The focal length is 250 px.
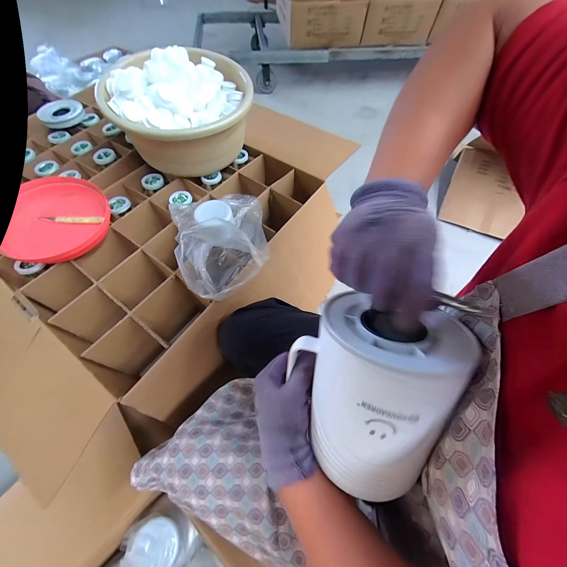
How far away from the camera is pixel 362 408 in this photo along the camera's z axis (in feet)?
0.641

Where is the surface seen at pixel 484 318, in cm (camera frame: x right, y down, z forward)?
(17.5, 3.1, 21.5)

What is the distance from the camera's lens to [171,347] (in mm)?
458

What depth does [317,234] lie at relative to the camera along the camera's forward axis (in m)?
0.714

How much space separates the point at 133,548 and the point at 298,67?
2.506 meters

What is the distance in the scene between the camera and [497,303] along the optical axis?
203 millimetres

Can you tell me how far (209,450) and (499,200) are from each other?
147.6 cm

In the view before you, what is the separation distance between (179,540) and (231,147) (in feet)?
3.099

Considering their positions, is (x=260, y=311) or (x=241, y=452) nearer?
(x=241, y=452)

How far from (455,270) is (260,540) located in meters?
1.248

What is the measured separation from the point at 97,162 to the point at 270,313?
72.0 centimetres

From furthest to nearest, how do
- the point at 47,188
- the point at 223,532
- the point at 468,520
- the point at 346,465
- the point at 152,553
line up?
the point at 47,188 > the point at 152,553 > the point at 223,532 > the point at 346,465 > the point at 468,520

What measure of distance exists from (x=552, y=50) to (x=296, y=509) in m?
0.438

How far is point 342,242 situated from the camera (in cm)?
20.9

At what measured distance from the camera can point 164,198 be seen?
2.279ft

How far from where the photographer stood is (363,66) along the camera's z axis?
185.7 cm

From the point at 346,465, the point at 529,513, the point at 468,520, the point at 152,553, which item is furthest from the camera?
the point at 152,553

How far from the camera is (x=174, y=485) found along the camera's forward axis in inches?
13.54

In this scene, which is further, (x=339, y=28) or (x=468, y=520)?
(x=339, y=28)

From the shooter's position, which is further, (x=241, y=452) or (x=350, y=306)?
(x=241, y=452)

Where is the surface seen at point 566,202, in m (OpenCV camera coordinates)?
(0.200, -0.057, 0.174)

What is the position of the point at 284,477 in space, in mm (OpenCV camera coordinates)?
(1, 188, 239)

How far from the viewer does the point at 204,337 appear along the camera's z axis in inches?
19.12
